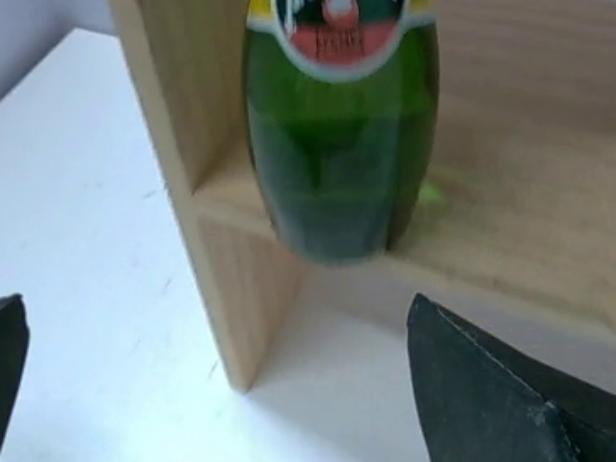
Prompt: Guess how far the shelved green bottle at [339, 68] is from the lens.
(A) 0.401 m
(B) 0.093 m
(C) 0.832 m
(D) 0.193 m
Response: D

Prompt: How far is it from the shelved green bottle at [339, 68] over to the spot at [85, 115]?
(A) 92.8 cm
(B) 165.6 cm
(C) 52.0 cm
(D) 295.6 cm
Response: C

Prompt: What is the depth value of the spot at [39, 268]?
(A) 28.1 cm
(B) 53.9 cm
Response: B

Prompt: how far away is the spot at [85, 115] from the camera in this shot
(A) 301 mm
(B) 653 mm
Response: B

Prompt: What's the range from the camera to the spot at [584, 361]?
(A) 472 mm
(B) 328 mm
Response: A

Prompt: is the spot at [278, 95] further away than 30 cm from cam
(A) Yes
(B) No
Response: B

